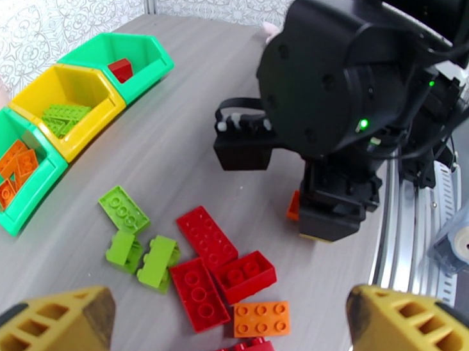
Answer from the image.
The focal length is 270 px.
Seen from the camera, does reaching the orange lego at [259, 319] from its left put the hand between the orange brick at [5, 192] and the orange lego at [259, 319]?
yes
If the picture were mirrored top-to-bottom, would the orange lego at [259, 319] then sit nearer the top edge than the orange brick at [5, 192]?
yes
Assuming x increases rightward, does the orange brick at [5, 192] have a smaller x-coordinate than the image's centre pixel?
yes
